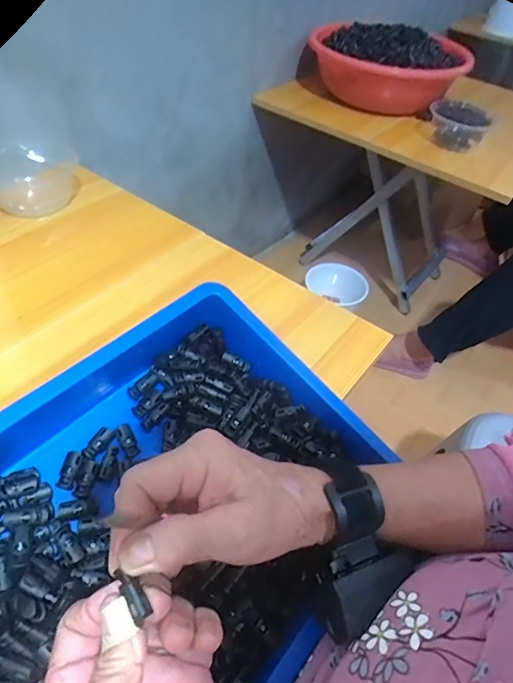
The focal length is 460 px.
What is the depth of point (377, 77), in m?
1.03
